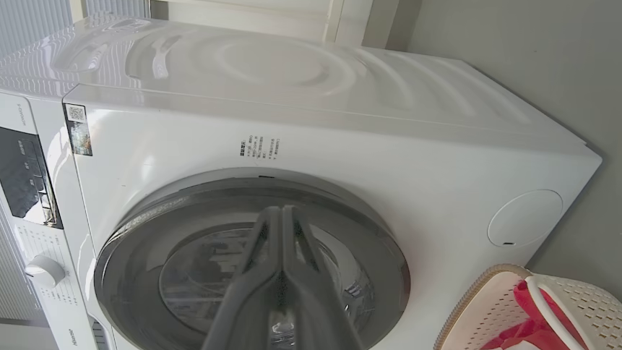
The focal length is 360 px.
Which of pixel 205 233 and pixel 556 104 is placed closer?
pixel 205 233

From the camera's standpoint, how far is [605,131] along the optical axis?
52.0 cm

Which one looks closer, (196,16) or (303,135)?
(303,135)

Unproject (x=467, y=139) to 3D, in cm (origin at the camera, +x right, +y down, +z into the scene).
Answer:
(19.1, -4.3, 46.3)

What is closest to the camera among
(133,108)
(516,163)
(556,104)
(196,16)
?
(133,108)

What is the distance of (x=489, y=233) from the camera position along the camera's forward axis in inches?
20.04

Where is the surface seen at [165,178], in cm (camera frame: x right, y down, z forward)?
(-17.5, 0.4, 40.9)

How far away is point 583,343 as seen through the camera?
1.248ft

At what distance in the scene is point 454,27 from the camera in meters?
0.922

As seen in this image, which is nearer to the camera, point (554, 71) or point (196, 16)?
point (554, 71)

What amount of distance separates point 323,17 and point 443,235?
0.967 metres

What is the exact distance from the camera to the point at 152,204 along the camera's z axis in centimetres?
40.6

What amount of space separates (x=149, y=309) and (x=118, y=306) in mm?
49

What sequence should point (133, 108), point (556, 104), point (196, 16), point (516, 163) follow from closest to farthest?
point (133, 108) → point (516, 163) → point (556, 104) → point (196, 16)

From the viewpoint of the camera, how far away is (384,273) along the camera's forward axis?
49.0 cm

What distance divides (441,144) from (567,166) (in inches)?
6.83

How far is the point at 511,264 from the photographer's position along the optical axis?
543mm

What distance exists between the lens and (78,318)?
20.70 inches

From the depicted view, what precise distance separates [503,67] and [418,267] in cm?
45.7

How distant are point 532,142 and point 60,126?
22.81 inches

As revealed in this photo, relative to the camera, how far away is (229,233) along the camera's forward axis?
0.466m

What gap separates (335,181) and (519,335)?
1.139 feet

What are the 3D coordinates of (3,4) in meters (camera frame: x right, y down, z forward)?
(-1.057, -0.593, 1.109)
